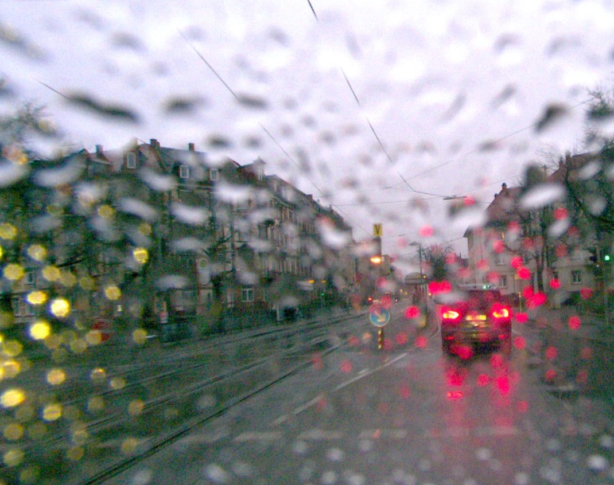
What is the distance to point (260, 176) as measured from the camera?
7465 centimetres

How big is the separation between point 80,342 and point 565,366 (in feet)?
44.3

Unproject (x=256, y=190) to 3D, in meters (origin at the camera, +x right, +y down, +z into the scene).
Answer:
(-5.19, -6.13, 73.31)

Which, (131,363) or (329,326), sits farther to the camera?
(131,363)

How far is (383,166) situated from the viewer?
17165 millimetres

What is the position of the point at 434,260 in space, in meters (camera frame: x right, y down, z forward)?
(3.79, 0.51, 16.17)

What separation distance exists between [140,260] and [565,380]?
1345cm

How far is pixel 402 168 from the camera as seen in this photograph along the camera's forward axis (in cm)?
1721

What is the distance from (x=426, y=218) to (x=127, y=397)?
32.7 feet

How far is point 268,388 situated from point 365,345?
21.8 feet

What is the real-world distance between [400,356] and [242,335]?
11267 millimetres

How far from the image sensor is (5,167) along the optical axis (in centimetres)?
3616

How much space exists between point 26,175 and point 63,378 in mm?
17223

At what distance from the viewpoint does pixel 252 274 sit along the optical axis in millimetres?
72057

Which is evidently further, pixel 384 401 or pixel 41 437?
pixel 41 437

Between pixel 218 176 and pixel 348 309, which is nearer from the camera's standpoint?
pixel 348 309

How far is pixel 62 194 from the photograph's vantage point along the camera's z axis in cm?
3737

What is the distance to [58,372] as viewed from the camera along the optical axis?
57.4ft

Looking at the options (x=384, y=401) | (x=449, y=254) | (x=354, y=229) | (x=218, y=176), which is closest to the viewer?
(x=384, y=401)

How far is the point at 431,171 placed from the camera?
55.1 feet

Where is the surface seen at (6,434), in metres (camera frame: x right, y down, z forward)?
(-7.31, 4.95, 16.74)

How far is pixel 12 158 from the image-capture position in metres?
31.4

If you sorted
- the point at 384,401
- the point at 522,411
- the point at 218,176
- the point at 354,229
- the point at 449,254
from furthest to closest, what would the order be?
the point at 218,176 → the point at 354,229 → the point at 449,254 → the point at 384,401 → the point at 522,411
